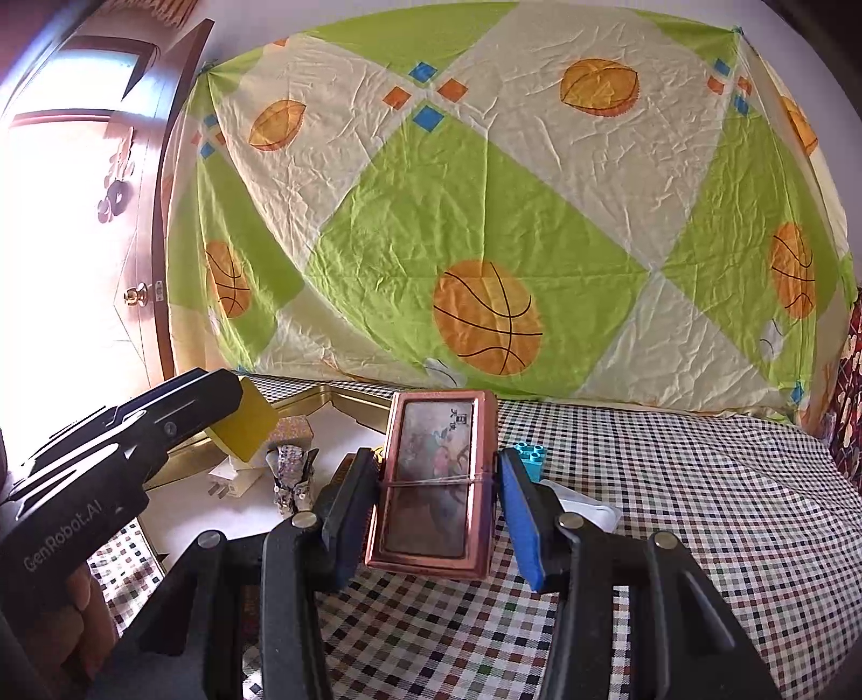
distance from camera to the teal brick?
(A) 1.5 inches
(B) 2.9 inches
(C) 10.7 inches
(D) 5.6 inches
(C) 10.7 inches
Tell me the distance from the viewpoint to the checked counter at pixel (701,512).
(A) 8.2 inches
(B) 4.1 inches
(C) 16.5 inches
(A) 8.2 inches
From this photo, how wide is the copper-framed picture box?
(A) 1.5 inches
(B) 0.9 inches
(A) 1.5 inches
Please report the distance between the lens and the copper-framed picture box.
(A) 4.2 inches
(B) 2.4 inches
(A) 4.2 inches
